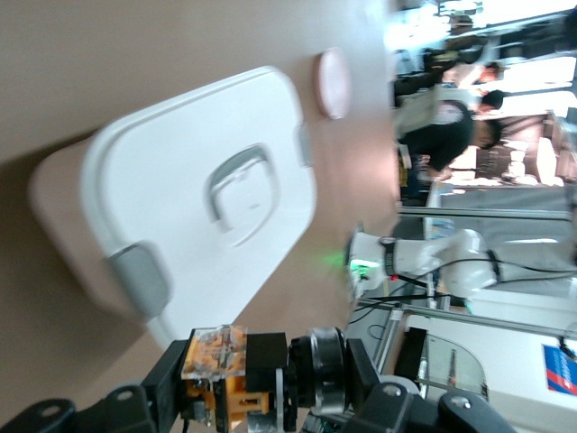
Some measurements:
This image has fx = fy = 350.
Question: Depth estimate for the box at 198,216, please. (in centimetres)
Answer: 33.3

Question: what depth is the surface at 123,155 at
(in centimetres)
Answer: 26.2

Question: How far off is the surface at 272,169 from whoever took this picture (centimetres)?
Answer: 43.7

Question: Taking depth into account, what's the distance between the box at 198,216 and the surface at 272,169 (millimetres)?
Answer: 137

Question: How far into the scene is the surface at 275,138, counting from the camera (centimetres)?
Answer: 43.6

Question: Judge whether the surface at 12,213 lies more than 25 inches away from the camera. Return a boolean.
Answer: False

